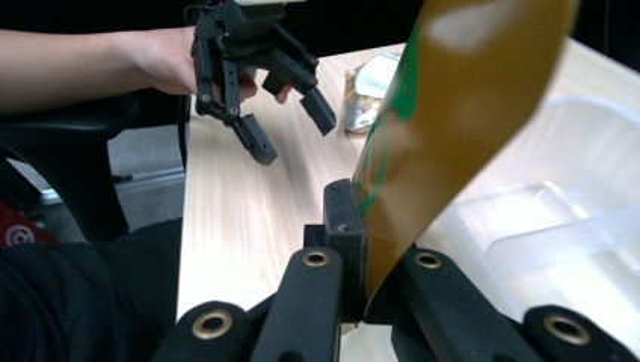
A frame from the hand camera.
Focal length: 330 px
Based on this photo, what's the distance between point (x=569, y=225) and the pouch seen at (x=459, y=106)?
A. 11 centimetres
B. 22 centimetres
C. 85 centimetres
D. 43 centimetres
B
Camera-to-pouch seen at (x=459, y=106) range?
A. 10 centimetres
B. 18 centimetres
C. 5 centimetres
C
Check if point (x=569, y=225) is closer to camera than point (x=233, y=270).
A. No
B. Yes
B
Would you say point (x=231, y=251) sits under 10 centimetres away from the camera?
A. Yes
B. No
B
